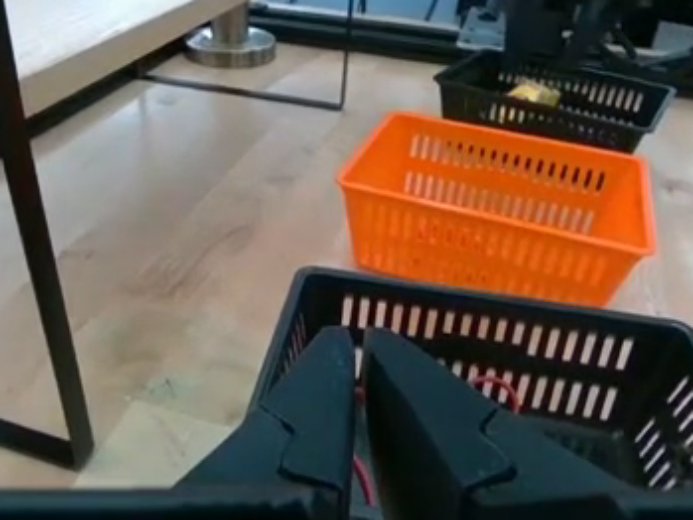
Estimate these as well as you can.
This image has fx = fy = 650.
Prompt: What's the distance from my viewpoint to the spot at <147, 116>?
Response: Around 52.9 centimetres

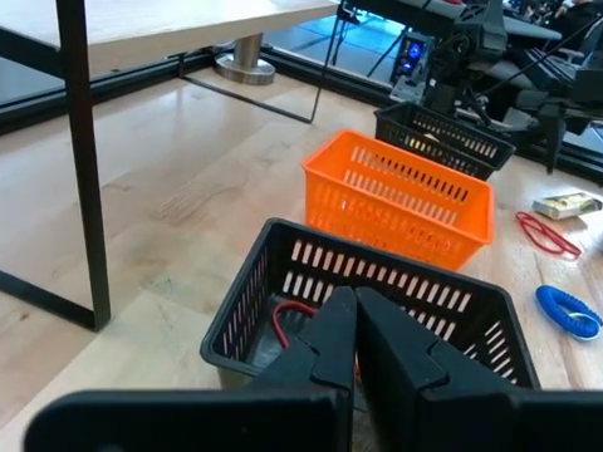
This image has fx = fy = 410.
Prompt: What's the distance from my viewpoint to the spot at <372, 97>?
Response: Around 69.2 centimetres

